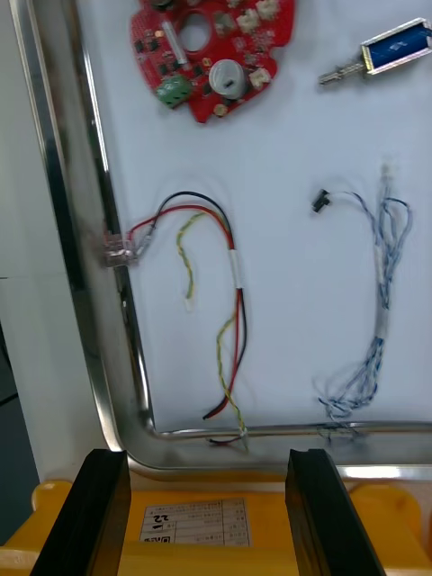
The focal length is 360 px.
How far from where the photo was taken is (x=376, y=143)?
194 millimetres

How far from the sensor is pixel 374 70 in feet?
0.578

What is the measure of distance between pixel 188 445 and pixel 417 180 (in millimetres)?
219

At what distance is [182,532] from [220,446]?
5.8 cm

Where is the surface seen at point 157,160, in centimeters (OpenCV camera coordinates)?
(-3.1, -7.7, 21.5)

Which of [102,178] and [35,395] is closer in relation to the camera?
[102,178]

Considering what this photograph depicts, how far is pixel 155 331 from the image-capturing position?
24.1cm

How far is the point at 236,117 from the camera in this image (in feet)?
0.662

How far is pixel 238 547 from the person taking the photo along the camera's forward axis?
0.204m

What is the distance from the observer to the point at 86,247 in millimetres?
207

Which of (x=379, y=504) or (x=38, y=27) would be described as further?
(x=379, y=504)

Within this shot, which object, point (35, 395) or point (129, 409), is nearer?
point (129, 409)

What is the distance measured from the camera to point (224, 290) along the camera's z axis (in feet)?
0.741

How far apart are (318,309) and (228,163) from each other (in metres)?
0.103

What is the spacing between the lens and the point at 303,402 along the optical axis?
23.5cm

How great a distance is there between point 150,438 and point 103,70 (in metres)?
0.237

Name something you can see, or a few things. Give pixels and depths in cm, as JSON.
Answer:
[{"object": "board", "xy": [212, 49], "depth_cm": 18.8}, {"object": "yellow bin", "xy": [193, 526], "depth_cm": 23.2}, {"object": "tray", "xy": [89, 270], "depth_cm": 20.8}]

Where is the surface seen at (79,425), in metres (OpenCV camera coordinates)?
(-0.100, 0.107, 0.274)
